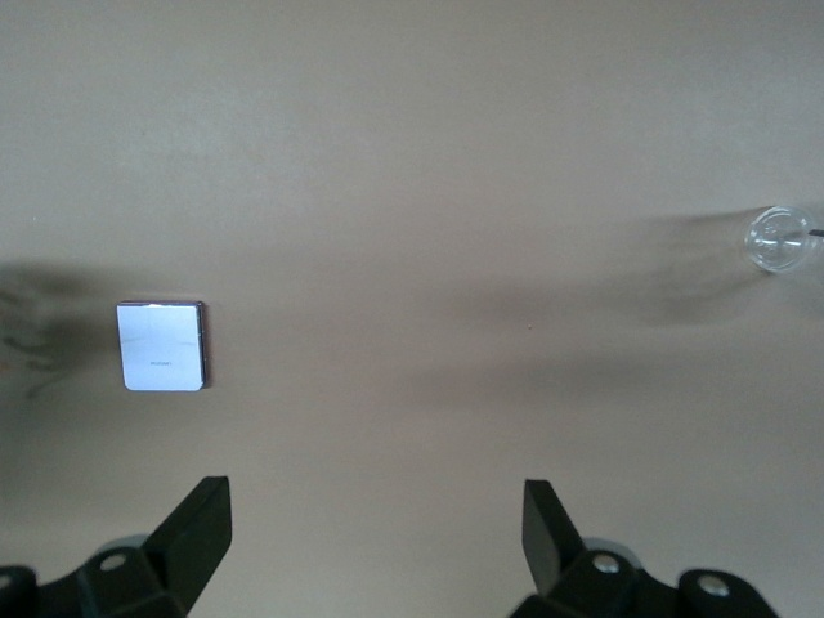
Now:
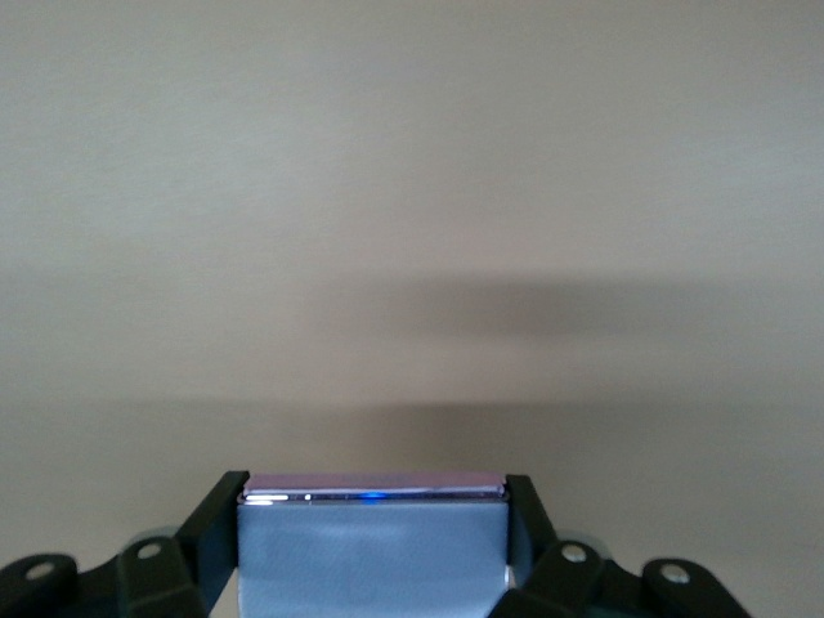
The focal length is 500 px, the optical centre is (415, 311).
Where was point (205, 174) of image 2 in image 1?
[160, 131]
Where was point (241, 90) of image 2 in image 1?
[174, 83]
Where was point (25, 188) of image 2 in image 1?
[63, 146]
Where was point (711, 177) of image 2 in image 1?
[440, 110]
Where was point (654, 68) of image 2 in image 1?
[399, 52]
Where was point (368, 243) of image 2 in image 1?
[253, 163]
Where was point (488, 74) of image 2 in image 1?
[307, 62]
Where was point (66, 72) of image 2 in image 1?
[79, 80]
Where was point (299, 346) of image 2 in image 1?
[221, 225]
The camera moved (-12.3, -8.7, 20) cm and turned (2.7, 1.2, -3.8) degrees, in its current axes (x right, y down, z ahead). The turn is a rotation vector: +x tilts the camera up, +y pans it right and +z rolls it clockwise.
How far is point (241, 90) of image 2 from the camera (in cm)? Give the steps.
Same point in image 1: (174, 83)
Lens distortion: small
Without the rotation = (174, 83) rotated by (-2.7, -1.2, 3.8) degrees = (181, 93)
Shift in x = 181 - 241 = -60 px
Pixels from centre = 181 - 415 = -234 px
Depth = (focal length * move right - pixels from centre * move ahead) / shift = (500 * (-12.3) - (-234) * 20) / (-60) = (-6150 - (-4680)) / (-60) = -1470 / (-60) = 24.5 cm
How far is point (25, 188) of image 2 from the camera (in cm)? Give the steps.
Same point in image 1: (63, 146)
Lens distortion: small
Without the rotation = (63, 146) rotated by (-2.7, -1.2, 3.8) degrees = (64, 146)
Shift in y = 146 - 188 = -42 px
Pixels from centre = 146 - 311 = -165 px
Depth = (focal length * move down - pixels from centre * move ahead) / shift = (500 * (-8.7) - (-165) * 20) / (-42) = (-4350 - (-3300)) / (-42) = -1050 / (-42) = 25.0 cm
